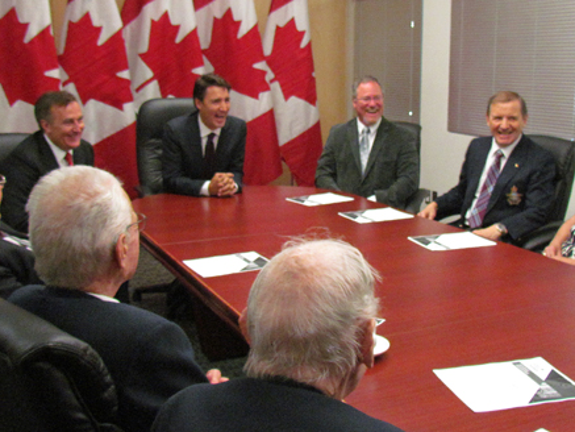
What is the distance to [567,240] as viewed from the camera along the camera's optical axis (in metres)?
3.11

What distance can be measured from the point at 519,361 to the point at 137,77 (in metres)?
4.28

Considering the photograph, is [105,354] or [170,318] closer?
[105,354]

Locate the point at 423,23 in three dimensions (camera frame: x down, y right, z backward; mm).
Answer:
(-1531, 1077, -5141)

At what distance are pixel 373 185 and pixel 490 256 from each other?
6.03 ft

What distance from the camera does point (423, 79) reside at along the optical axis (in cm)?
523

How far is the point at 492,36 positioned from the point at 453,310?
3.16 m

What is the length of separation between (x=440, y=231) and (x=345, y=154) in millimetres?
1566

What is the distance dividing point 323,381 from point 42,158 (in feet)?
9.63

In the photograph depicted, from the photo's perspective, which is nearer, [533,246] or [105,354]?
[105,354]

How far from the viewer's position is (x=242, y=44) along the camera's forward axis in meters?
5.31

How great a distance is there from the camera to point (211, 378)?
169 cm

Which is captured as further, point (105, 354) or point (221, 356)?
point (221, 356)

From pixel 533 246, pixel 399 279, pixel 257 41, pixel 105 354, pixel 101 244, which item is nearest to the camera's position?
pixel 105 354

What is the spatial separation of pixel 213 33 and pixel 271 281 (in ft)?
15.6

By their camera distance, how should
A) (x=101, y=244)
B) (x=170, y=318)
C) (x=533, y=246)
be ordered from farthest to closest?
1. (x=170, y=318)
2. (x=533, y=246)
3. (x=101, y=244)

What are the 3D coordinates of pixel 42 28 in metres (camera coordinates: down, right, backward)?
(-1.33, -1.74, -4.62)

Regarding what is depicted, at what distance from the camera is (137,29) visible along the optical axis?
16.9 ft

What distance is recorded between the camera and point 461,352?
1.56 meters

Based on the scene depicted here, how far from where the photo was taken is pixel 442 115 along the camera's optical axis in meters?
5.07

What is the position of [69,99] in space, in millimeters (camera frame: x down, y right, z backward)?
(-639, -1199, -3567)

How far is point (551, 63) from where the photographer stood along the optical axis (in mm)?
3992

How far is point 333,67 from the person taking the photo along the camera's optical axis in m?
6.11
